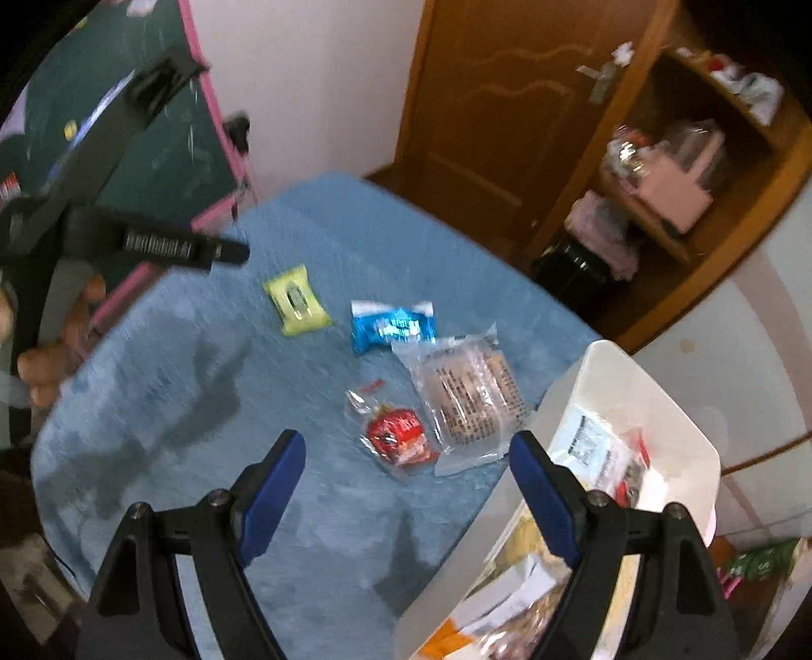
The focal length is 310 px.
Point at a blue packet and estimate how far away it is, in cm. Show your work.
Position in the image: (391, 325)
Opposite edges: (351, 327), (434, 325)
Apparent size = sqrt((434 - 351)^2 + (327 - 325)^2) = 83 px
True size ≈ 7.8 cm
Depth = focal length * true size / apparent size = 310 * 7.8 / 83 = 29.1 cm
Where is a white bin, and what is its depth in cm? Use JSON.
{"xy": [634, 386], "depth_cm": 24.0}
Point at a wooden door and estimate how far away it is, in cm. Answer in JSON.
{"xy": [508, 101], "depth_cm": 90.8}
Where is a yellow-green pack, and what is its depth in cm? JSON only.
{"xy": [297, 305], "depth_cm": 27.8}
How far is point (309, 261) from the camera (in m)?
0.324
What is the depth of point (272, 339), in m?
0.276
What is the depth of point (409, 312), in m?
0.291
